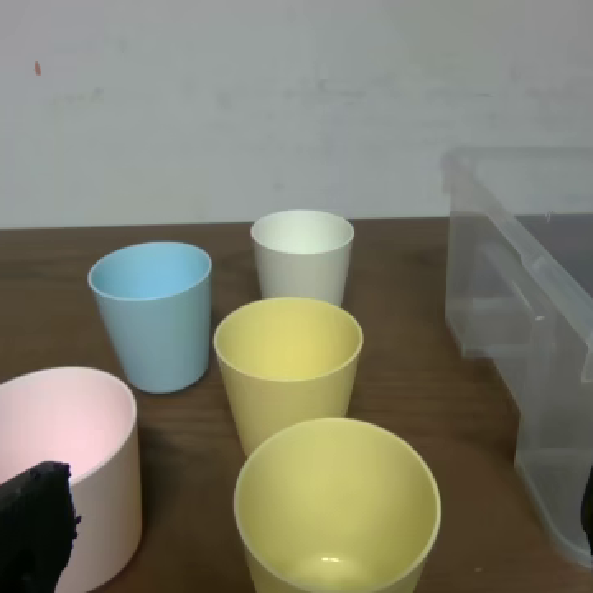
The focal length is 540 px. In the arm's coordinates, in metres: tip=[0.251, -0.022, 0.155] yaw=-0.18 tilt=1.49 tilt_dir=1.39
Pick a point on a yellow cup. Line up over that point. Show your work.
Yellow cup: at (287, 340)
Spot straight below the gripper: below the image
Offset right in the image ≈ -0.013 m
Offset up in the image ≈ 0.196 m
Image right, in the arm's axes = (cos(yaw), sin(yaw)) = (cos(-0.18), sin(-0.18)) = (0.984, -0.179)
Image up, in the arm's axes = (-sin(yaw), cos(yaw)) = (0.179, 0.984)
Move = offset right × image right + offset up × image up = -0.013 × (0.984, -0.179) + 0.196 × (0.179, 0.984) = (0.022, 0.195) m
Goal = tip + move = (0.251, -0.022) + (0.022, 0.195) = (0.273, 0.173) m
Length of the move = √(0.022² + 0.195²) = 0.196 m
Lined up to begin with (within 0.02 m)? 0.196 ≥ 0.02, so no
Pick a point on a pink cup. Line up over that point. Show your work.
Pink cup: at (56, 417)
Spot straight below the gripper: below the image
Offset right in the image ≈ -0.122 m
Offset up in the image ≈ 0.128 m
Image right, in the arm's axes = (cos(yaw), sin(yaw)) = (cos(-0.18), sin(-0.18)) = (0.984, -0.179)
Image up, in the arm's axes = (-sin(yaw), cos(yaw)) = (0.179, 0.984)
Move = offset right × image right + offset up × image up = -0.122 × (0.984, -0.179) + 0.128 × (0.179, 0.984) = (-0.097, 0.148) m
Goal = tip + move = (0.251, -0.022) + (-0.097, 0.148) = (0.154, 0.126) m
Length of the move = √((-0.097)² + 0.148²) = 0.177 m
Lined up to begin with (within 0.02 m)? 0.177 ≥ 0.02, so no
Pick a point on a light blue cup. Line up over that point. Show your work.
Light blue cup: at (147, 280)
Spot straight below the gripper: below the image
Offset right in the image ≈ -0.112 m
Offset up in the image ≈ 0.253 m
Image right, in the arm's axes = (cos(yaw), sin(yaw)) = (cos(-0.18), sin(-0.18)) = (0.984, -0.179)
Image up, in the arm's axes = (-sin(yaw), cos(yaw)) = (0.179, 0.984)
Move = offset right × image right + offset up × image up = -0.112 × (0.984, -0.179) + 0.253 × (0.179, 0.984) = (-0.065, 0.269) m
Goal = tip + move = (0.251, -0.022) + (-0.065, 0.269) = (0.186, 0.247) m
Length of the move = √((-0.065)² + 0.269²) = 0.277 m
Lined up to begin with (within 0.02 m)? 0.277 ≥ 0.02, so no
